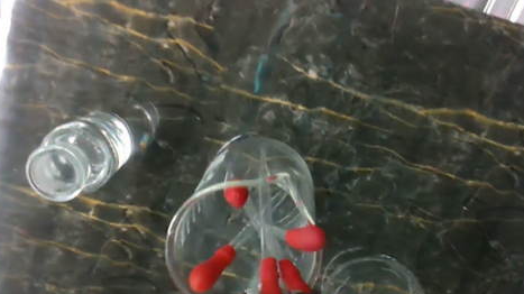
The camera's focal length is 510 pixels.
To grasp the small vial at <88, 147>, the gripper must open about 1.8 inches.
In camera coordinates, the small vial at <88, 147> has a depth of 12.2 inches.
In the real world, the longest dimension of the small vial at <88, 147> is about 3.7 inches.
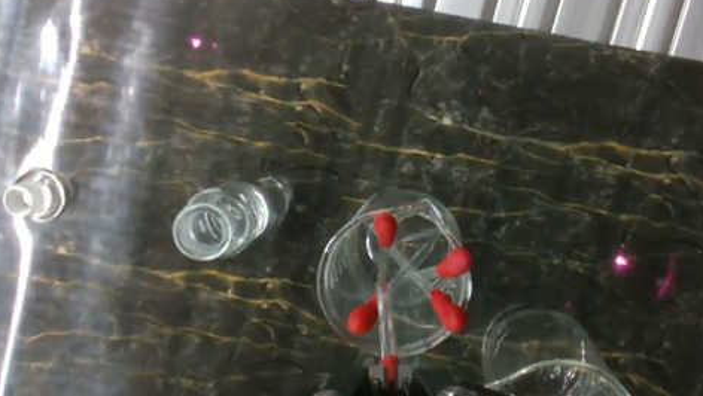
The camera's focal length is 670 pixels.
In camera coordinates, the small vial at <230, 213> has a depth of 16.4 inches.
